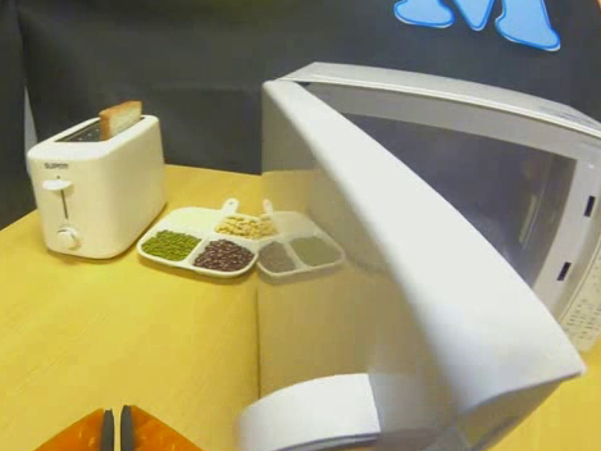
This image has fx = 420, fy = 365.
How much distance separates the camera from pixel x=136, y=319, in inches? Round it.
16 in

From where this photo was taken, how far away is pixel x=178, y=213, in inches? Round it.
24 in

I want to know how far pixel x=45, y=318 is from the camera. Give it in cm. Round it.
37 cm

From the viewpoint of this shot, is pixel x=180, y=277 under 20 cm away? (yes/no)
No

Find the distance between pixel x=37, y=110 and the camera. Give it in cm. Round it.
86 cm

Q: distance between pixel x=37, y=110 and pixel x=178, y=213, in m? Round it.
0.61 m

